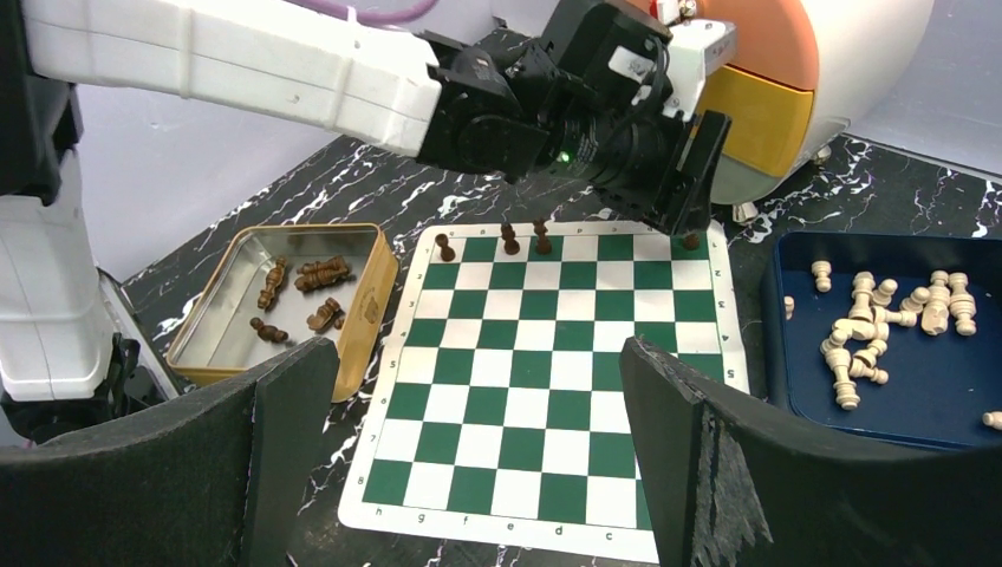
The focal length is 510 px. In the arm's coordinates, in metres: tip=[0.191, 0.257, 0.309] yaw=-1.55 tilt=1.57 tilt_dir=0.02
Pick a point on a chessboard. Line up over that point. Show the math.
Chessboard: pixel (495, 461)
Going straight down, the gripper lands at: (570, 563)
Offset right in the picture ≈ -0.054 m
Offset up in the picture ≈ 0.080 m
Picture right, in the arm's axes = (cos(yaw), sin(yaw)) = (cos(-1.55), sin(-1.55)) = (0.021, -1.000)
Picture up, in the arm's axes = (-sin(yaw), cos(yaw)) = (1.000, 0.021)
Move = offset right · picture right + offset up · picture up = -0.054 · (0.021, -1.000) + 0.080 · (1.000, 0.021) = (0.079, 0.056) m
Target = tip + move = (0.191, 0.257) + (0.079, 0.056) = (0.270, 0.313) m
Distance to move = √(0.079² + 0.056²) = 0.097 m
Lined up already (within 0.02 m)? 0.097 ≥ 0.02, so no
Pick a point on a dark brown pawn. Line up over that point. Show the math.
Dark brown pawn: pixel (447, 254)
Going straight down, the gripper lands at: (570, 563)
Offset right in the picture ≈ -0.104 m
Offset up in the picture ≈ 0.311 m
Picture right, in the arm's axes = (cos(yaw), sin(yaw)) = (cos(-1.55), sin(-1.55)) = (0.021, -1.000)
Picture up, in the arm's axes = (-sin(yaw), cos(yaw)) = (1.000, 0.021)
Move = offset right · picture right + offset up · picture up = -0.104 · (0.021, -1.000) + 0.311 · (1.000, 0.021) = (0.309, 0.111) m
Target = tip + move = (0.191, 0.257) + (0.309, 0.111) = (0.500, 0.368) m
Distance to move = √(0.309² + 0.111²) = 0.328 m
Lined up already (within 0.02 m)? 0.328 ≥ 0.02, so no
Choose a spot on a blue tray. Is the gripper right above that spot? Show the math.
Blue tray: pixel (919, 412)
Going straight down, the gripper lands at: (570, 563)
Offset right in the picture ≈ 0.276 m
Offset up in the picture ≈ 0.087 m
Picture right, in the arm's axes = (cos(yaw), sin(yaw)) = (cos(-1.55), sin(-1.55)) = (0.021, -1.000)
Picture up, in the arm's axes = (-sin(yaw), cos(yaw)) = (1.000, 0.021)
Move = offset right · picture right + offset up · picture up = 0.276 · (0.021, -1.000) + 0.087 · (1.000, 0.021) = (0.093, -0.274) m
Target = tip + move = (0.191, 0.257) + (0.093, -0.274) = (0.284, -0.017) m
Distance to move = √(0.093² + (-0.274)²) = 0.289 m
Lined up (within 0.02 m)? 0.289 ≥ 0.02, so no
